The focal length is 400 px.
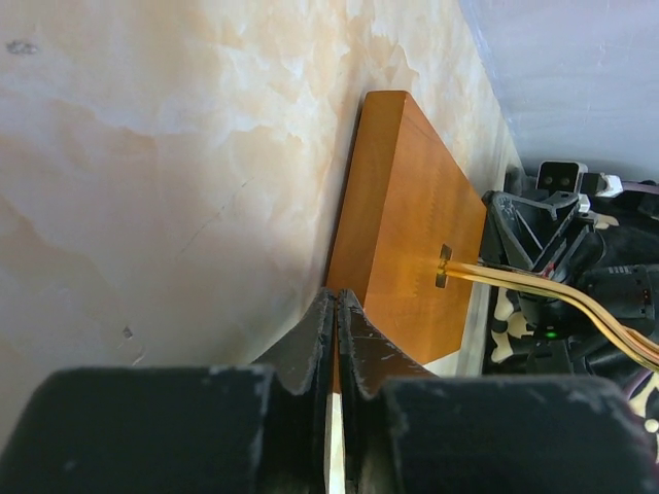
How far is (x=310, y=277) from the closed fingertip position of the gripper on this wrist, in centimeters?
1.4

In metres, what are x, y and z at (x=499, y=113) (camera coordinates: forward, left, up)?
(0.435, -0.180, 0.146)

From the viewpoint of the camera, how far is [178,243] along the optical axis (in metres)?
0.100

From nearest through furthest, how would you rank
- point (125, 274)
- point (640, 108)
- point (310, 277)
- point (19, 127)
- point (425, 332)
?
point (19, 127) → point (125, 274) → point (310, 277) → point (425, 332) → point (640, 108)

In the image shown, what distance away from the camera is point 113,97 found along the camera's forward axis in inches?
3.17

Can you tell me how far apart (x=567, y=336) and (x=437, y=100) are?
0.313 meters

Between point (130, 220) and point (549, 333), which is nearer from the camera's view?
point (130, 220)

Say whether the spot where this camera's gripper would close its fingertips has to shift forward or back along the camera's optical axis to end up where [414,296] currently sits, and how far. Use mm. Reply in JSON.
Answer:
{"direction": "forward", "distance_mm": 53}

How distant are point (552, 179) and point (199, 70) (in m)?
0.434

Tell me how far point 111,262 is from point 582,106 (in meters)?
0.487

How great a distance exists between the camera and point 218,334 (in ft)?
0.383

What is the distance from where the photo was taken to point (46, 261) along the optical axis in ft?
0.245

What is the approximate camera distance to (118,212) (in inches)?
3.35

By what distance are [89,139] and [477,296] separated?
47.3 cm

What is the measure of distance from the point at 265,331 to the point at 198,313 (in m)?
0.032

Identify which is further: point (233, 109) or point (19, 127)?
point (233, 109)

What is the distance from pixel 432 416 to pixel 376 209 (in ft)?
0.419

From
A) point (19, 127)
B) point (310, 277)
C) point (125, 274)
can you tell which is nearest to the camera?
point (19, 127)

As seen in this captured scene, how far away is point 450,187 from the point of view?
0.228m

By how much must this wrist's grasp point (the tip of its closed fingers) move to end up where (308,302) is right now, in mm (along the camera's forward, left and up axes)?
(7, 11, -2)

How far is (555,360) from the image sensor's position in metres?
0.413

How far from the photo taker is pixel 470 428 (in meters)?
0.031

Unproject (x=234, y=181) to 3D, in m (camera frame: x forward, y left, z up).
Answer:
(0.113, 0.028, 0.019)

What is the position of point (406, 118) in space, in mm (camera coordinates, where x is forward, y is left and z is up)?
(160, -28, 51)

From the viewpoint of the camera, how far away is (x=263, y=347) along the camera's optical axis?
0.136m

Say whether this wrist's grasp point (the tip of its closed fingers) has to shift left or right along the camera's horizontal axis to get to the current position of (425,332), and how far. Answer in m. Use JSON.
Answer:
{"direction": "right", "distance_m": 0.051}

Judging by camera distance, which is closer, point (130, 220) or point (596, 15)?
point (130, 220)
